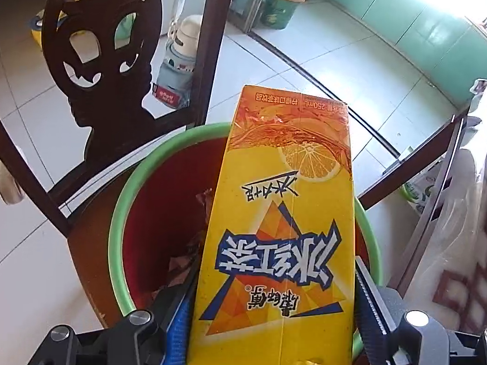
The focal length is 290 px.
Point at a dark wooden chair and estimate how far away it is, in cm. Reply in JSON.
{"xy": [92, 32], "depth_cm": 24.2}
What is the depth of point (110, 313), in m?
0.348
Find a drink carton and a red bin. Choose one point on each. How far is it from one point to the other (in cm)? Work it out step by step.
Drink carton: at (278, 250), depth ≈ 9.7 cm
Red bin: at (149, 219), depth ≈ 26.2 cm
Offset across the image ≈ 12.8 cm
Depth offset = 26.2 - 9.7 = 16.5 cm
Distance = √(offset across the image² + depth offset²) = √(12.8² + 16.5²) = 20.9 cm
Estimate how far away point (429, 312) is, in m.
0.177
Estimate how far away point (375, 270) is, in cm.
25.4
